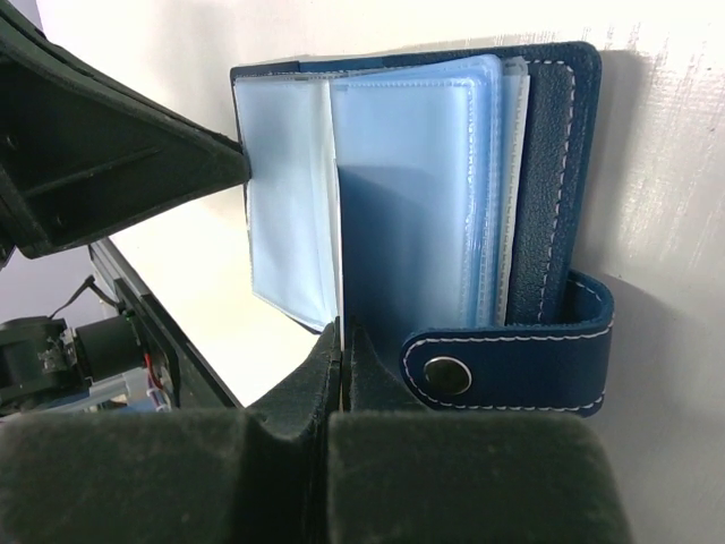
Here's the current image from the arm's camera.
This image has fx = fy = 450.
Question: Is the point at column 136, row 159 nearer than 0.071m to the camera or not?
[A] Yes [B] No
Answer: [B] No

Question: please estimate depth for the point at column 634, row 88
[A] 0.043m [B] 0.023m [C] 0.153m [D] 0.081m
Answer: [D] 0.081m

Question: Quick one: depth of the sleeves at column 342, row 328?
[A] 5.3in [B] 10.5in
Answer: [A] 5.3in

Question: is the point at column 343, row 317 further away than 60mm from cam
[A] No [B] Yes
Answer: [B] Yes

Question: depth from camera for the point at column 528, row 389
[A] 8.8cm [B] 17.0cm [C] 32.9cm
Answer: [A] 8.8cm

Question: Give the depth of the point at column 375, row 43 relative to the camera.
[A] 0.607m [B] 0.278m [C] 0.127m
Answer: [C] 0.127m

